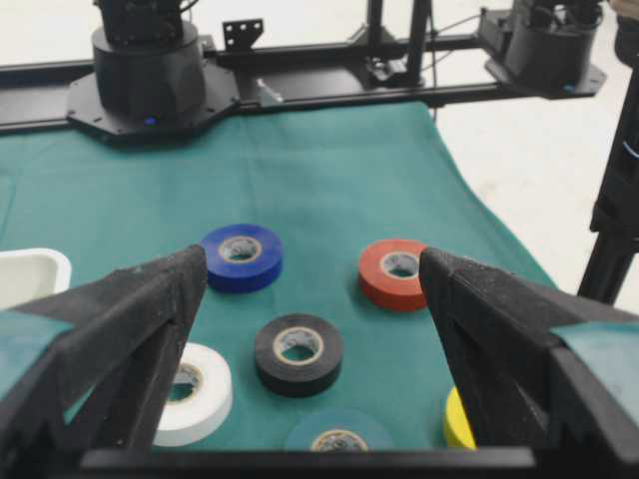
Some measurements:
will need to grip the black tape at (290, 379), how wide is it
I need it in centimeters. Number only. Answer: 6.4
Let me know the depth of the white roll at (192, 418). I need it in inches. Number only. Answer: 16.5
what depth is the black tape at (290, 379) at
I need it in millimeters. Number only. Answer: 449
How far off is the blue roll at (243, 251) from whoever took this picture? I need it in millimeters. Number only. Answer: 581
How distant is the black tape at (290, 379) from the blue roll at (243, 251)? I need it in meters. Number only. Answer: 0.165
